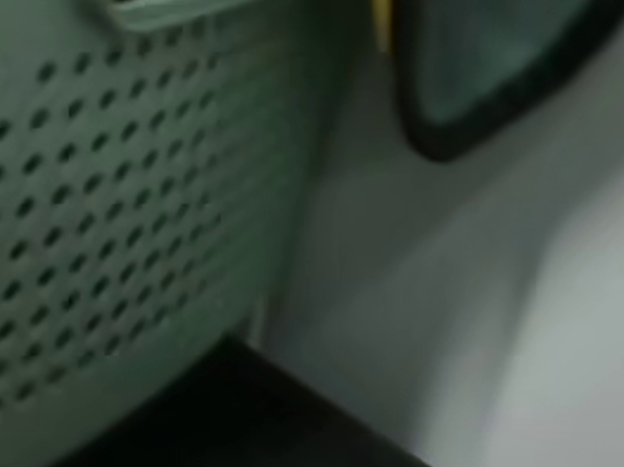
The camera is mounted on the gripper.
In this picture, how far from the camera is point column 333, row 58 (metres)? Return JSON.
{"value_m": 0.403}
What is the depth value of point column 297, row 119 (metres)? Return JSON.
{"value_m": 0.397}
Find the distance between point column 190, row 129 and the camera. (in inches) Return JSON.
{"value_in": 13.2}
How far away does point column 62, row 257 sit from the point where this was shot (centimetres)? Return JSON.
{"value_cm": 31.1}
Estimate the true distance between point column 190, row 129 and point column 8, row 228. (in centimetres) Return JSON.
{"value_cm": 6.1}
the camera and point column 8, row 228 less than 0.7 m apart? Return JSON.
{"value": true}
